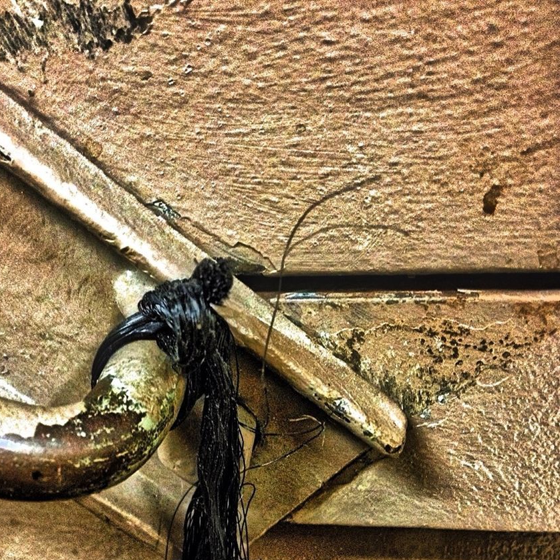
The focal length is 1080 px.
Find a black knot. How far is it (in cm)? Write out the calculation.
Pixel: (175, 318)
Endpoints: (91, 376), (232, 278)
Size in pixels = sqrt((232 - 91)^2 + (376 - 278)^2) = 172 px
Real size: about 4.8 cm
Distance from the camera = focal length * real size / size in pixels = 1080 * 4.8 / 172 = 30.1 cm
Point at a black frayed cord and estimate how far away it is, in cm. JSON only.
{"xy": [214, 488], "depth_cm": 32.7}
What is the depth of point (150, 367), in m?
0.308
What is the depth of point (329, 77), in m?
0.329
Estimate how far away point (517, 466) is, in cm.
36.7
